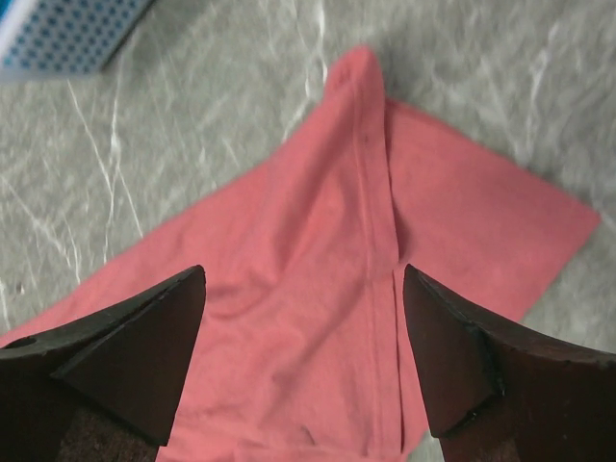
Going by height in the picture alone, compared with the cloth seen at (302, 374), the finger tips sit higher.
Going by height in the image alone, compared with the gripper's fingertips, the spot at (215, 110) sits higher.
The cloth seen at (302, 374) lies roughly 0.177 metres from the fingertips.
